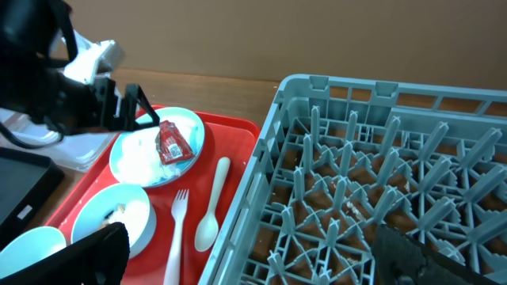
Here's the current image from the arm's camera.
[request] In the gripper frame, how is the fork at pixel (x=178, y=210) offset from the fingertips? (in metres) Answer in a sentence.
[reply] The hand-frame displacement from the fingertips to the fork at pixel (x=178, y=210) is 0.114 metres left, 0.191 metres down and 0.246 metres forward.
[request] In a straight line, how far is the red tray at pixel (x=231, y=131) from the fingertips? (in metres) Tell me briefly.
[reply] 0.395 metres in a straight line.
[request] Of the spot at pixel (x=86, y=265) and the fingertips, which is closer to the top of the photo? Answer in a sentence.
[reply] The fingertips are closer to the top edge than the spot at pixel (x=86, y=265).
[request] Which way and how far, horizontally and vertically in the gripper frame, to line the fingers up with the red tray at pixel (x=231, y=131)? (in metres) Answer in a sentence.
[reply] Move the gripper 0.039 metres left and 0.113 metres down.
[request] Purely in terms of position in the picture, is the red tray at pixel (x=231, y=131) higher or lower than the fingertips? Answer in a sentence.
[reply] In the picture, the red tray at pixel (x=231, y=131) appears higher than the fingertips.
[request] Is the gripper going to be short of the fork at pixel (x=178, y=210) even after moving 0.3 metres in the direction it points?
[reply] no
